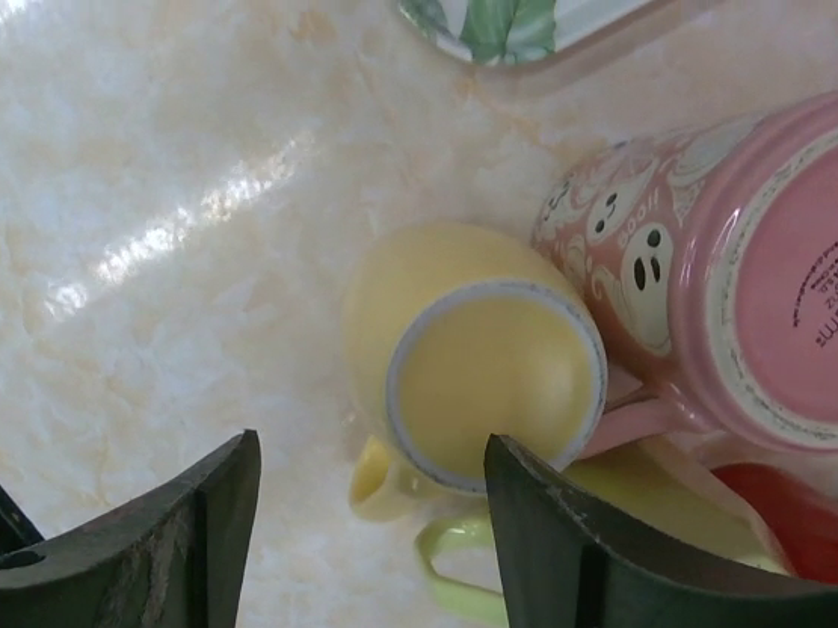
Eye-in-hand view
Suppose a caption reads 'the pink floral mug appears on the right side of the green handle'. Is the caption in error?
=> no
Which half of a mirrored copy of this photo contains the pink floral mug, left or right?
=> left
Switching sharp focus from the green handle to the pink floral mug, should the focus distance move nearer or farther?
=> nearer
